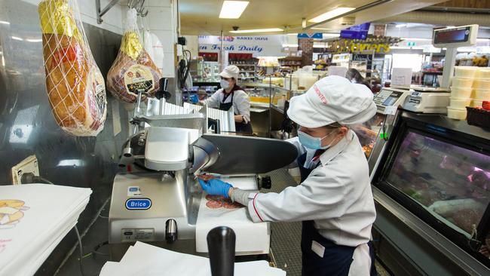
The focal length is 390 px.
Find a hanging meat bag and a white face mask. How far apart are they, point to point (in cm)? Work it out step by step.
Hanging meat bag: at (133, 66), depth ≈ 158.7 cm
White face mask: at (313, 140), depth ≈ 142.1 cm
Difference in the image plane ≈ 77.7 cm
Depth difference = 158.7 - 142.1 = 16.6 cm
Total distance = sqrt(difference in the image plane^2 + depth difference^2) = sqrt(77.7^2 + 16.6^2) = 79.5 cm
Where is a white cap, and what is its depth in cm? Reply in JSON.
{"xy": [332, 103], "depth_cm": 129.9}
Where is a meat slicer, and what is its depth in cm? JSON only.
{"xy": [175, 181], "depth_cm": 113.6}
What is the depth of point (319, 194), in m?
1.291
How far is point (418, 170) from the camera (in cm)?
230.1
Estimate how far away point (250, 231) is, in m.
1.124
